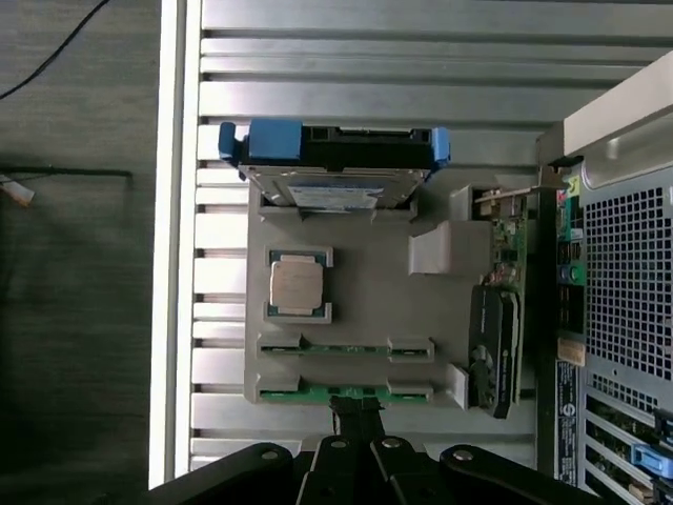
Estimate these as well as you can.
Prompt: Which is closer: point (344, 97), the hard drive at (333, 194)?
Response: The hard drive at (333, 194).

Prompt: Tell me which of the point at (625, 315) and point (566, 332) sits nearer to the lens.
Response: The point at (625, 315).

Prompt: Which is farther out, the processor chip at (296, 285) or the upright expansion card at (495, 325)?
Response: The processor chip.

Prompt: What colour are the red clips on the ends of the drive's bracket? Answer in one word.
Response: Blue

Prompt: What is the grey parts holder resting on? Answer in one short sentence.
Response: It is resting on a ridged, silver metal surface.

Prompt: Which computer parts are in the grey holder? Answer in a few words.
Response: Hard drive, processor, two memory sticks, expansion card

